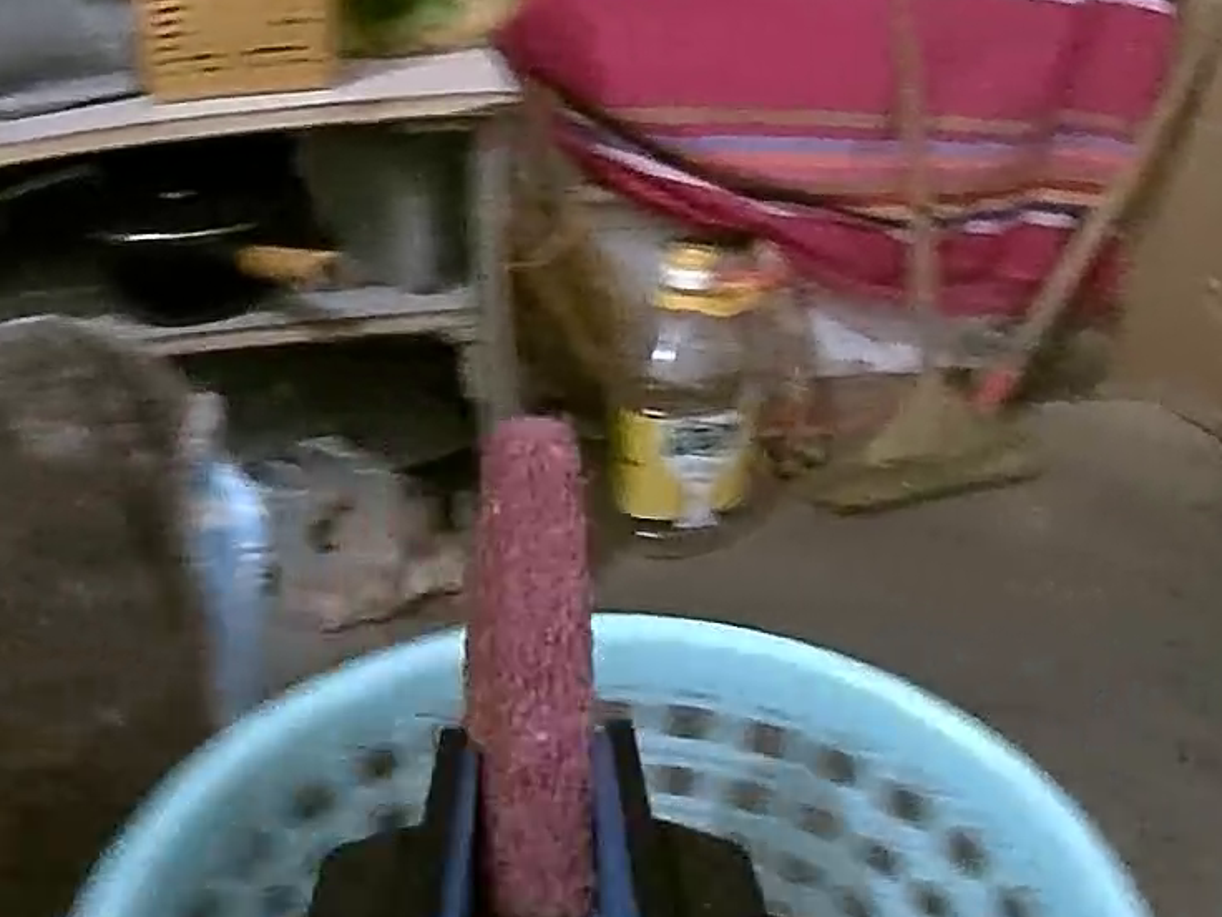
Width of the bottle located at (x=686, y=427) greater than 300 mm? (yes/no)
No.

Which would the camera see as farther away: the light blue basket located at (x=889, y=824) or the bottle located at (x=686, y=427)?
The bottle.

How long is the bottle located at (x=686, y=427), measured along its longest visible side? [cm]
About 33.8 cm.

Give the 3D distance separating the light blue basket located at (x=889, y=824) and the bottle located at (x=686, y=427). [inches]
About 31.6 in.

